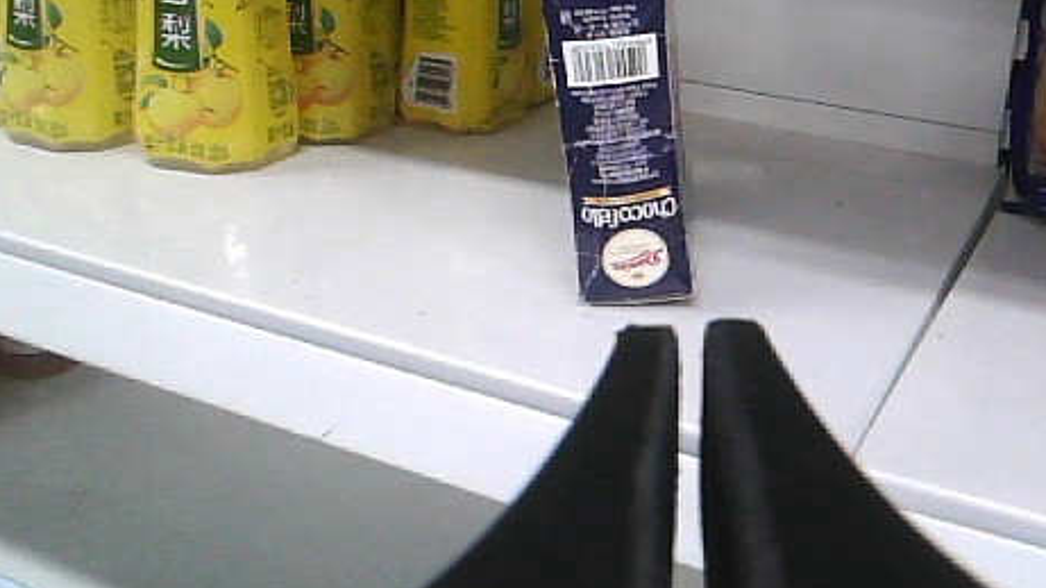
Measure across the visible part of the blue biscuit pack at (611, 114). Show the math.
Physical size: about 3.8 cm
Edges: (562, 118), (675, 109)
Size in pixels = sqrt((675 - 562)^2 + (118 - 109)^2) = 113 px
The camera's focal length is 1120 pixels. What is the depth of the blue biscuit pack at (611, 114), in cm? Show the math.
Depth = focal length * physical size / size in pixels = 1120 * 3.8 / 113 = 37.7 cm
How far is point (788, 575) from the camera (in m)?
0.072
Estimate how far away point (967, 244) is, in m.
0.489
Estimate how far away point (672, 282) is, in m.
0.393
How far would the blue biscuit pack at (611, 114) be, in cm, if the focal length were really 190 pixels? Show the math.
Depth = focal length * physical size / size in pixels = 190 * 3.8 / 113 = 6.4 cm
